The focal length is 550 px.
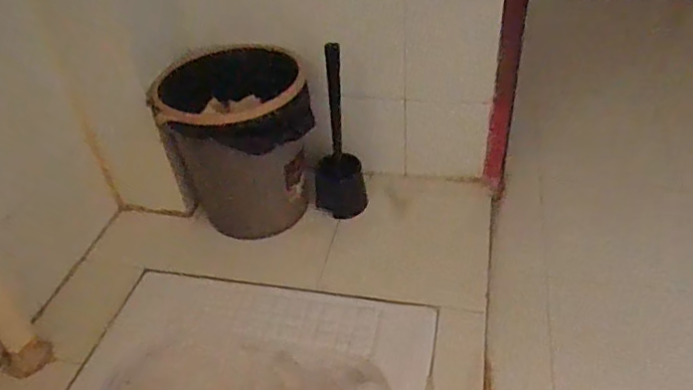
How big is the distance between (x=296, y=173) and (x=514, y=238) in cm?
47.0

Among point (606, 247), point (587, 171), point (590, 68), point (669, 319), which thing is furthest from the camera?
point (590, 68)

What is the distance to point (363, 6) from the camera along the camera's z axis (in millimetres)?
1098

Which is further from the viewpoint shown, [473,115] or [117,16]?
[473,115]

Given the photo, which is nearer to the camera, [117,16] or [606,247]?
[117,16]

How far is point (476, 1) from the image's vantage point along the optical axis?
1078mm

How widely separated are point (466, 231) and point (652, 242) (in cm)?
40.9

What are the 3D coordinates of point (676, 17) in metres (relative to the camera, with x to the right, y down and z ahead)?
(1.060, -0.570, 1.780)

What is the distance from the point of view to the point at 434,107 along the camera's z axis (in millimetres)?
1148

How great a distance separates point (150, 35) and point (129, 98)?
0.462 ft

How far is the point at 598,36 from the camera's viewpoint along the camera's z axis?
178.7 centimetres

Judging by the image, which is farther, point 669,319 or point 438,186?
point 438,186

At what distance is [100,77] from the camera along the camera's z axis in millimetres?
1064

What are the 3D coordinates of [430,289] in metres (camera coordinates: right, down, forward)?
(0.152, 0.171, 1.009)

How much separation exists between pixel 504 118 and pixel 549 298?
0.358 meters

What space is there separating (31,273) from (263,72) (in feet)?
1.866

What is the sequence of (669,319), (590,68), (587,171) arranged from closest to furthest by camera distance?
(669,319) < (587,171) < (590,68)

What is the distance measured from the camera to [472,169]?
3.914ft

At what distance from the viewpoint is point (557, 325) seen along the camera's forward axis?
984mm

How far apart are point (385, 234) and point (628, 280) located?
47.8 cm

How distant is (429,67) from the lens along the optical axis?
111.1cm

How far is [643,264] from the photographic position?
1105mm

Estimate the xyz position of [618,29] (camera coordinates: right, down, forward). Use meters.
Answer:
(0.888, -0.540, 1.807)
